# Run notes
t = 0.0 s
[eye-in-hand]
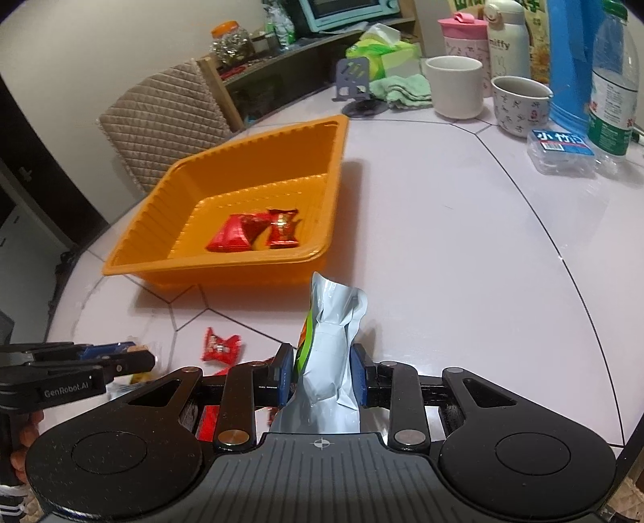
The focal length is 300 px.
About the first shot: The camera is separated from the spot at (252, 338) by 0.26 m.
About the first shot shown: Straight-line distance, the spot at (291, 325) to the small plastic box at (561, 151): 0.35 m.
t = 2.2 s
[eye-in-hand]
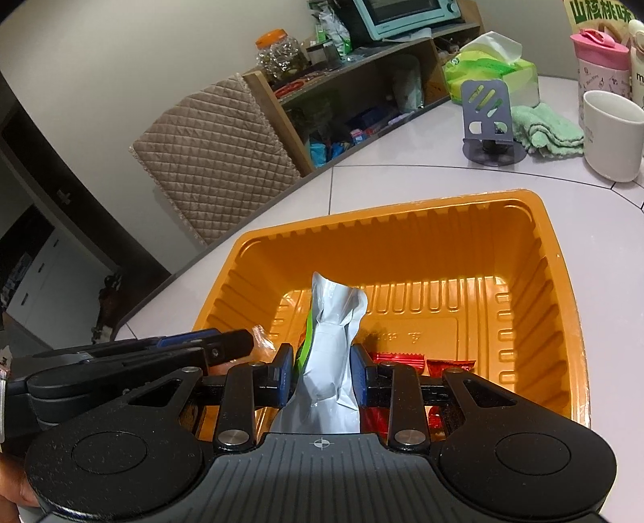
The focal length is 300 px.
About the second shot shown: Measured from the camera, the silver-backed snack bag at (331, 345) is 0.14 m away.
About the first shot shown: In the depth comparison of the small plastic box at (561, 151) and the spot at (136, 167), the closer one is the small plastic box at (561, 151).
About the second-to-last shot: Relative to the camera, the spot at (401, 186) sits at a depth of 0.31 m.
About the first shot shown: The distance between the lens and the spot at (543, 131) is 0.26 m.
